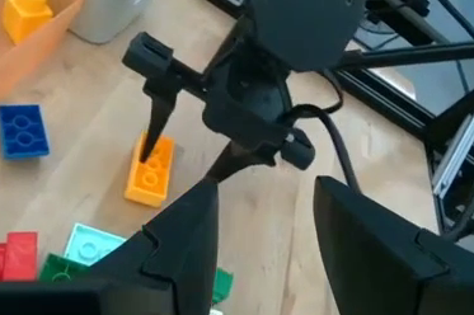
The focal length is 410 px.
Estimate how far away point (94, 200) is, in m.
0.344
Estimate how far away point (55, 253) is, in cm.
30.4
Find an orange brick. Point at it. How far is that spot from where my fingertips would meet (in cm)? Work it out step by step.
Where the fingertips would meet: pixel (263, 190), depth ≈ 11.0 cm
Orange brick: pixel (148, 186), depth ≈ 35.8 cm
Forward = object depth − fingertip depth = 35.8 − 11.0 = 24.8 cm
Right of the fingertips ≈ -7.8 cm
Down from the fingertips ≈ 3.9 cm
Total distance = √(forward² + right² + down²) = √(24.8² + (-7.8)² + 3.9²) = 26.3 cm
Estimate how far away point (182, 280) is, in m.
0.063
